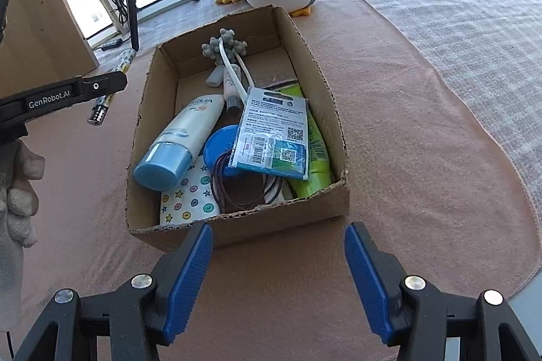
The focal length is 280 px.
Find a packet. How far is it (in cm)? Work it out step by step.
Location: (274, 131)
Opposite edges: (240, 126), (308, 139)
Span in the image = sqrt((308 - 240)^2 + (139 - 126)^2) = 69 px
Real span ≈ 5.7 cm
Depth = focal length * real span / span in the image = 280 * 5.7 / 69 = 23.1 cm
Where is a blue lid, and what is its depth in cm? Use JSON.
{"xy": [221, 146], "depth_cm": 22.7}
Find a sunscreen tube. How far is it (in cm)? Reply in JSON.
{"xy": [181, 140], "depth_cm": 22.0}
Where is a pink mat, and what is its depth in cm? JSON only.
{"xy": [435, 135], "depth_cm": 24.0}
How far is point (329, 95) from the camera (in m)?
0.212
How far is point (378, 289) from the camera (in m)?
0.072
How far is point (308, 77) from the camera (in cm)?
26.3
